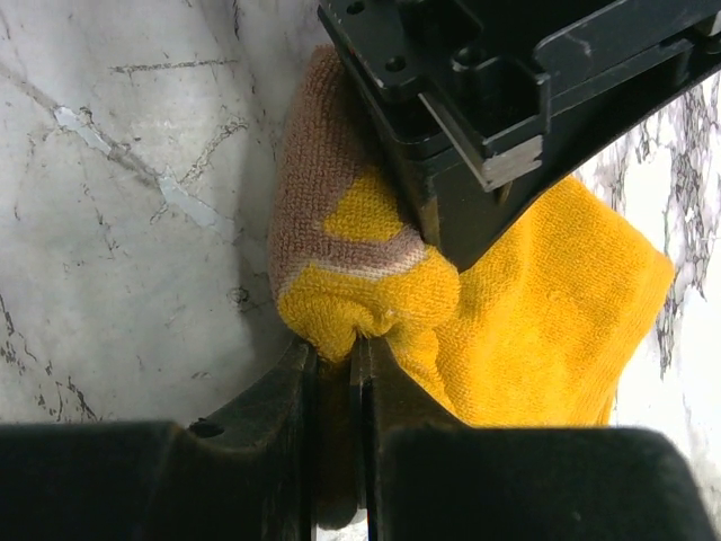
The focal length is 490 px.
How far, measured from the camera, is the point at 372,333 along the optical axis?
129mm

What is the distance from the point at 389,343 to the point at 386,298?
0.016 metres

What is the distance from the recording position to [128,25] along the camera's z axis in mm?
123

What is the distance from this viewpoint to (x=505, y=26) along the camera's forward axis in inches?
2.63

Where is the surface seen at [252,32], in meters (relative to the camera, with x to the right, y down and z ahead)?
(-0.031, -0.068, 0.139)

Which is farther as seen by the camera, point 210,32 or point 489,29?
point 210,32

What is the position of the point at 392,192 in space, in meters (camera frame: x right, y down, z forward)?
(0.008, -0.020, 0.125)

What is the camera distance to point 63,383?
0.124 meters

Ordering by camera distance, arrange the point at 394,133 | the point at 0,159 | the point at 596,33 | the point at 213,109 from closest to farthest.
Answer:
the point at 596,33 → the point at 394,133 → the point at 0,159 → the point at 213,109

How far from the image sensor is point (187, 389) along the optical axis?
0.460ft

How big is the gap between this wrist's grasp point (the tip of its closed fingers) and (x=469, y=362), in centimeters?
4.7

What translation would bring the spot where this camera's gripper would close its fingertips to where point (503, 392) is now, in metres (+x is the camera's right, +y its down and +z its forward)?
(0.058, 0.025, 0.028)

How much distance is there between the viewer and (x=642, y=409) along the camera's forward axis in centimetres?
26.3

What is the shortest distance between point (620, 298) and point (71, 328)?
0.186 m

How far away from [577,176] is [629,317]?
66mm

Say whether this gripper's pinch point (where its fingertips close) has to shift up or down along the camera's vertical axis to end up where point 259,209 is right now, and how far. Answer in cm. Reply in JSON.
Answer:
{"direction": "up", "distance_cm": 3.8}

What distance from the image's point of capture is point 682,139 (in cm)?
25.4

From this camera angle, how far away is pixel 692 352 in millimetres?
284

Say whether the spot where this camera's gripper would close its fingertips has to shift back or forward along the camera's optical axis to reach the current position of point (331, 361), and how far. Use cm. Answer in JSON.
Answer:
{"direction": "back", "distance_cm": 2.8}

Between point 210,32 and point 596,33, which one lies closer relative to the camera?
point 596,33

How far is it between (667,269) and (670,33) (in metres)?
0.151

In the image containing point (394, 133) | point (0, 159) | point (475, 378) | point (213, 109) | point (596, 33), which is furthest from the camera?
point (475, 378)

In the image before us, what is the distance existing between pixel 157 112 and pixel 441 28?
0.084 m

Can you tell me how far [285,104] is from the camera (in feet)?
0.478

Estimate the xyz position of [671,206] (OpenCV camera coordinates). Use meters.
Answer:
(0.165, -0.034, 0.256)

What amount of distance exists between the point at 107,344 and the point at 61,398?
1.7cm

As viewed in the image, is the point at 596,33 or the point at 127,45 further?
the point at 127,45
